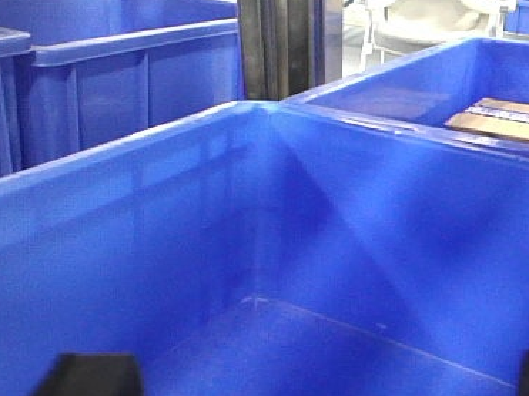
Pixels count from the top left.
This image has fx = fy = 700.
[INFO] the large blue bin at 328,309 offset from gripper (L/R) (cm): right: 0.8
[INFO] forward reach from the fingertips to the large blue bin at 328,309 (cm): 36.0
